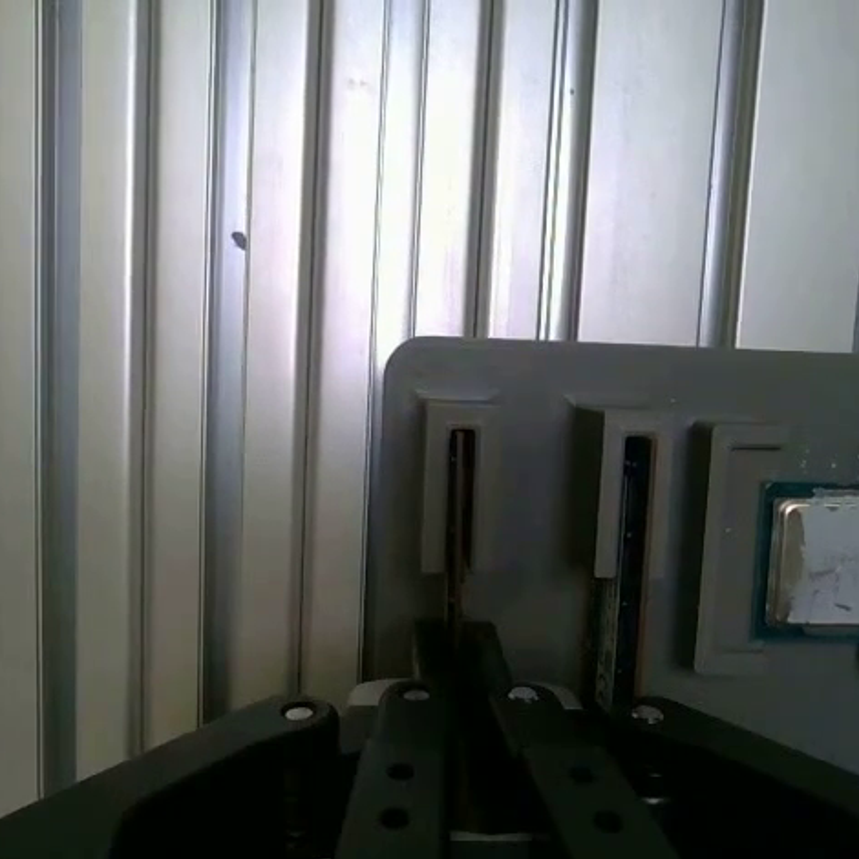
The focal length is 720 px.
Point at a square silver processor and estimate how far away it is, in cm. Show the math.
Location: (841, 543)
Endpoints: (833, 629), (845, 493)
Apparent size = √((845 - 833)² + (629 - 493)²) = 137 px
Actual size ≈ 3.1 cm
Depth = focal length × actual size / apparent size = 720 × 3.1 / 137 = 16.3 cm
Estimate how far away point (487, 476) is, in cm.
15.3
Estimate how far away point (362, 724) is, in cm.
11.5
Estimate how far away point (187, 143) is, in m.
0.168
